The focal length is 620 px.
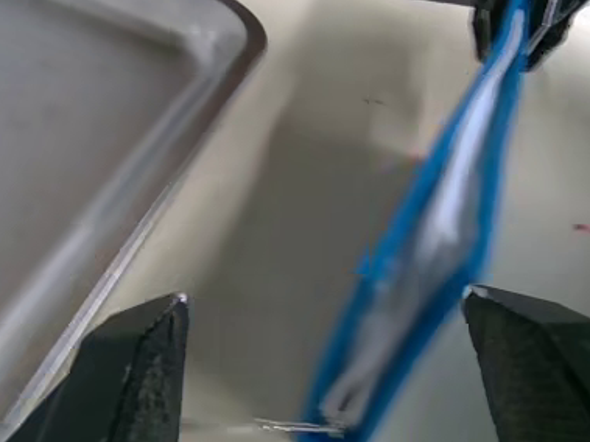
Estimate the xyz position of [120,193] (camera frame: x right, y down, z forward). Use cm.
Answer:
(-6.6, -1.0, 23.1)

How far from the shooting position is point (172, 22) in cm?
31.9

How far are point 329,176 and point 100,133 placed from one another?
99mm

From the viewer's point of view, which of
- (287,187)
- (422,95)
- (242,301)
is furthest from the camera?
(422,95)

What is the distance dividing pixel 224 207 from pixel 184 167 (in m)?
0.023

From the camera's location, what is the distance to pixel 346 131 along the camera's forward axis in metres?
0.296

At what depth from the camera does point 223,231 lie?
229mm

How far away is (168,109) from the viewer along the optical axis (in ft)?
0.899

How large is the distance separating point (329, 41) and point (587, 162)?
0.156 m

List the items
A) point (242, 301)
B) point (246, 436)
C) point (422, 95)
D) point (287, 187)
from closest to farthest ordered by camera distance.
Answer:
1. point (246, 436)
2. point (242, 301)
3. point (287, 187)
4. point (422, 95)

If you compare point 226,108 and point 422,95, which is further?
point 422,95

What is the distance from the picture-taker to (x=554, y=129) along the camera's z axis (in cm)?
35.0

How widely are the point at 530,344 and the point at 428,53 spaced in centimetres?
31.8

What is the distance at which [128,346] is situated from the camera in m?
0.071

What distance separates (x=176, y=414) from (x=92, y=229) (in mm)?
143

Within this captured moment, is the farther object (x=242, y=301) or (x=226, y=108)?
(x=226, y=108)

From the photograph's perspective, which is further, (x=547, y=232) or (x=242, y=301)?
(x=547, y=232)

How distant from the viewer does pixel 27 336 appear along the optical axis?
0.588 feet

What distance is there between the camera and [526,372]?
3.09 inches

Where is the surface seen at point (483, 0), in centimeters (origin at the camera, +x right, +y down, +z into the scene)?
(7.9, -9.3, 26.4)

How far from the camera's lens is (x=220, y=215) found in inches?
9.26

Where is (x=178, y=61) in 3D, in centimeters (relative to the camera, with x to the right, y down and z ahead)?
(-5.8, -7.9, 30.5)

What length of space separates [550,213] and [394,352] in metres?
0.173
